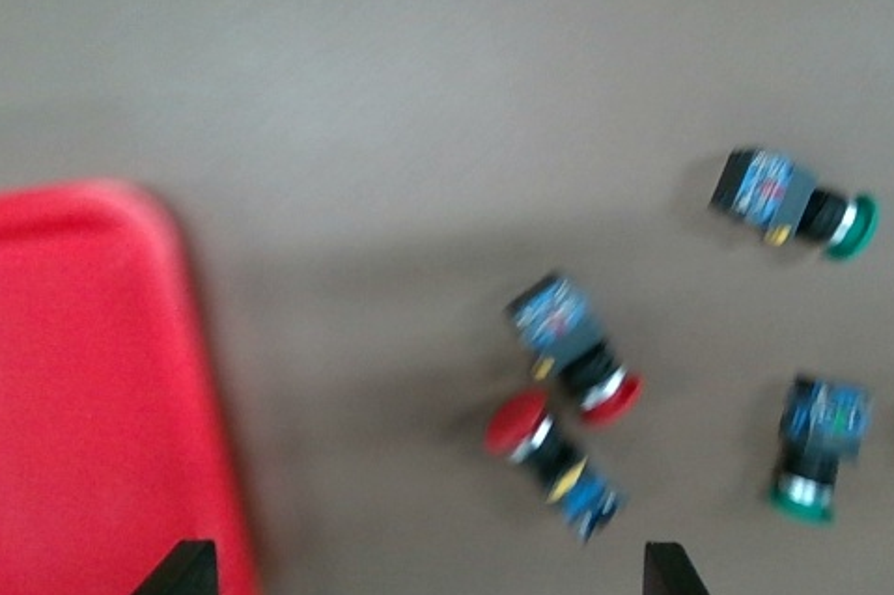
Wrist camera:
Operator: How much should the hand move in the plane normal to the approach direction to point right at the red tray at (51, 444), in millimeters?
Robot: left: 212 millimeters and down: 40 millimeters
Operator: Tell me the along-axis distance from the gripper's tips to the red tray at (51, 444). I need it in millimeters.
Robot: roughly 206 millimeters
